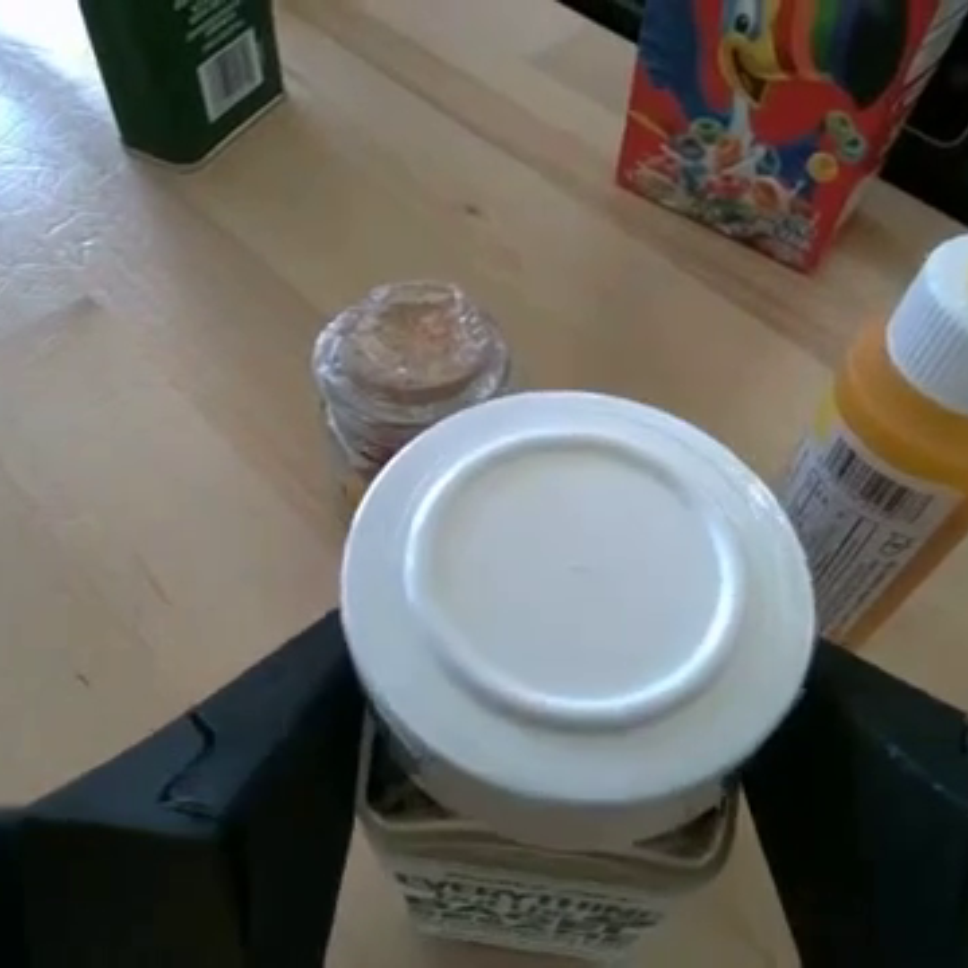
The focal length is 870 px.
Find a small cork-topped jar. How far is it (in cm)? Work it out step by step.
Location: (410, 364)
Opposite edges: (325, 425), (478, 306)
Span in pixels = √((478 - 325)² + (425 - 306)²) = 194 px
Real span ≈ 3.9 cm
Distance from the camera = focal length · real span / span in pixels = 870 · 3.9 / 194 = 17.5 cm
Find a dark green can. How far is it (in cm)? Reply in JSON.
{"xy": [189, 65], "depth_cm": 26.7}
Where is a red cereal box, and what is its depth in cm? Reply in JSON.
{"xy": [794, 108], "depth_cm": 23.5}
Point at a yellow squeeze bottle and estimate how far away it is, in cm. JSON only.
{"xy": [966, 391], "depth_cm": 12.7}
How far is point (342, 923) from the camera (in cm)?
16.0
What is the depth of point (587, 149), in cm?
30.1
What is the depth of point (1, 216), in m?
0.27
